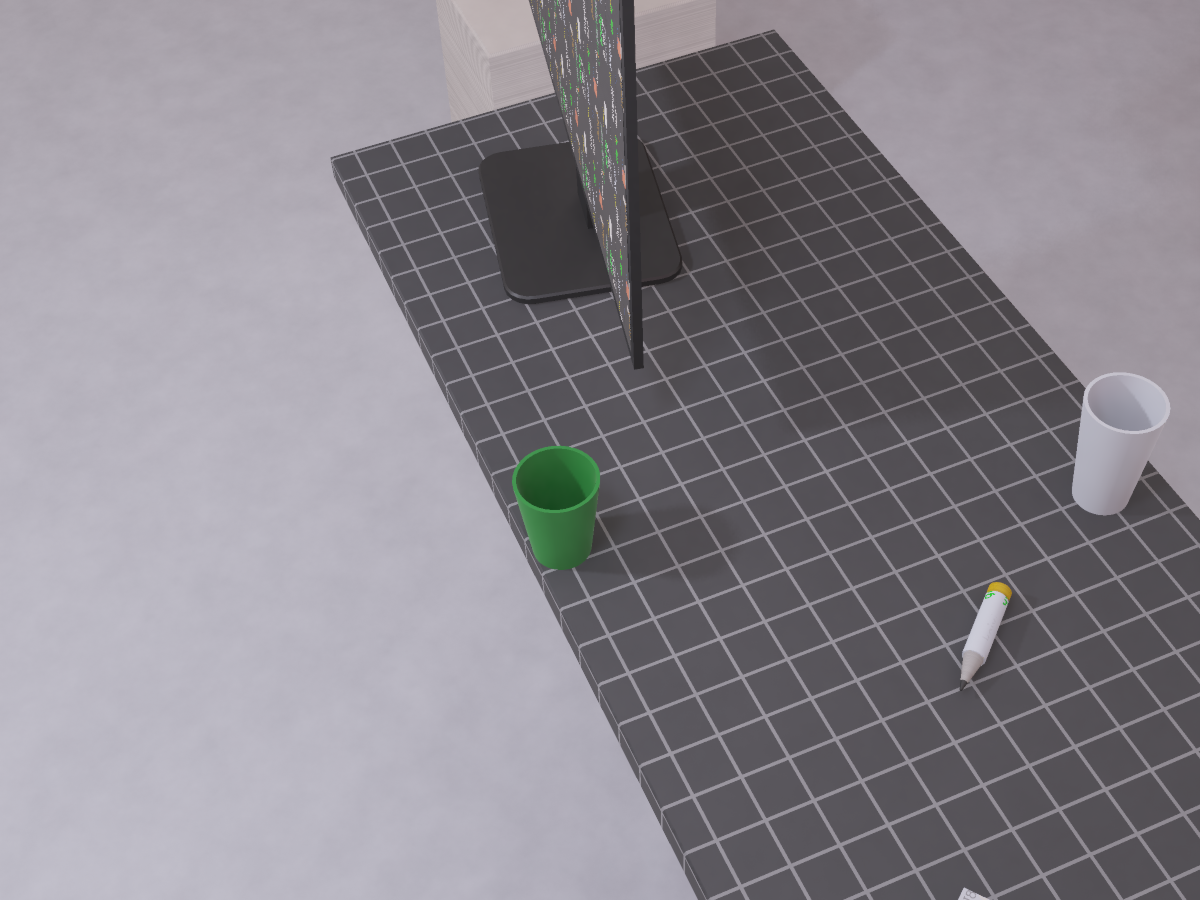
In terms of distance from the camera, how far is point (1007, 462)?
4.592 ft

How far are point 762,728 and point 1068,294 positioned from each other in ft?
4.675

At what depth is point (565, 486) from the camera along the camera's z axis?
134.2cm

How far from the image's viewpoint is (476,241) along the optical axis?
161.0 centimetres

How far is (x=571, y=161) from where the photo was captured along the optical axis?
166.9cm

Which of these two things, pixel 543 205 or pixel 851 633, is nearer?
pixel 851 633

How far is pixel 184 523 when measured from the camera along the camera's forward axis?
2242 mm

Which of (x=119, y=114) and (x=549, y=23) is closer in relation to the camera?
(x=549, y=23)

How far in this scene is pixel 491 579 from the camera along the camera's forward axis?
7.087 feet

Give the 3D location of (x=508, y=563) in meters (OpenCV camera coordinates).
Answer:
(-0.119, 0.148, 2.176)

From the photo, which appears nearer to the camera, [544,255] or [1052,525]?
[1052,525]

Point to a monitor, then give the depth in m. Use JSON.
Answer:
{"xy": [605, 155], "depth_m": 1.301}

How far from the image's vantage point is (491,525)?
7.282 ft

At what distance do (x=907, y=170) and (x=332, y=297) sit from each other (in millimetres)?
934

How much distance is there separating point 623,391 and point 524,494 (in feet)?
0.627

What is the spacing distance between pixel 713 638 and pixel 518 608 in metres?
0.858

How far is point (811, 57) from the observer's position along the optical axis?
2.878m

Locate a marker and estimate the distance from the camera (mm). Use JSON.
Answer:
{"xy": [984, 630], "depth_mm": 1267}

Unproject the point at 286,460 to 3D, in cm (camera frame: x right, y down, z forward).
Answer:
(-43.4, 1.5, 231.0)
